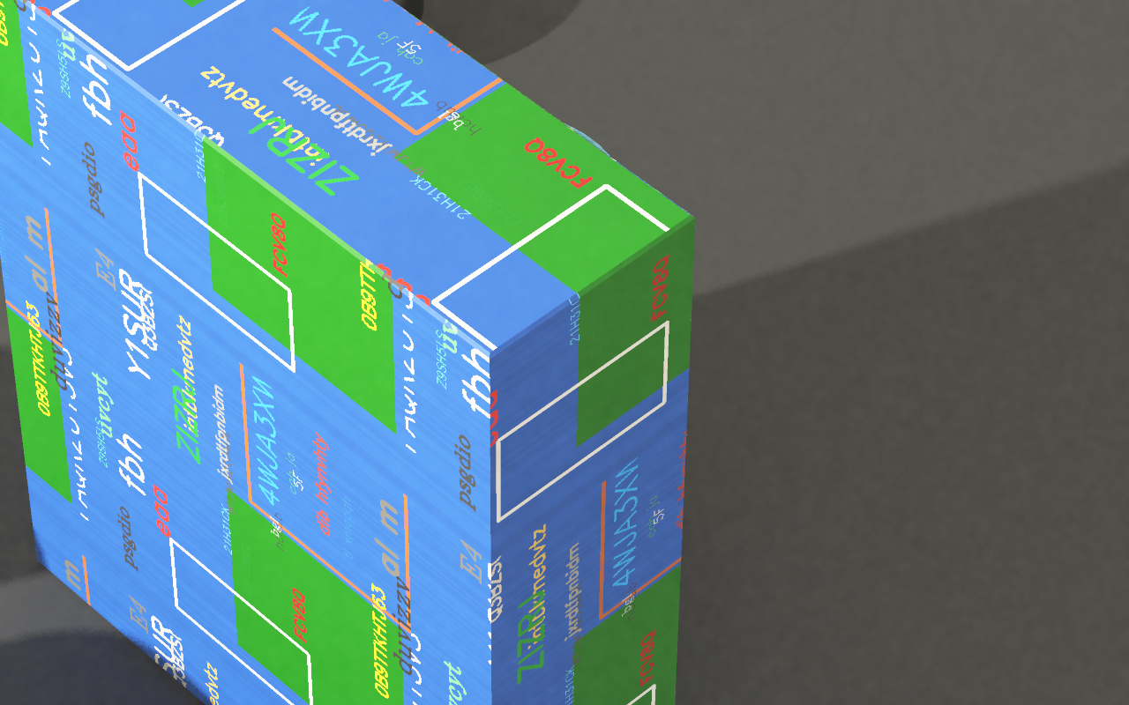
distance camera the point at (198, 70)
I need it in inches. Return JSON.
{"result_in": 37.1}
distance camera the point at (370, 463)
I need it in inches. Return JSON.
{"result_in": 37.3}
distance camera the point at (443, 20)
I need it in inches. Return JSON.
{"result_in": 49.6}
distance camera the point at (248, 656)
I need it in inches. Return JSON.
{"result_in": 41.3}
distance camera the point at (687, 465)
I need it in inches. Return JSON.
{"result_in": 44.9}
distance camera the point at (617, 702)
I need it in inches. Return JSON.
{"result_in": 39.7}
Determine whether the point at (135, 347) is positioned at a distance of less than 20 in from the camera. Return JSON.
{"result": false}
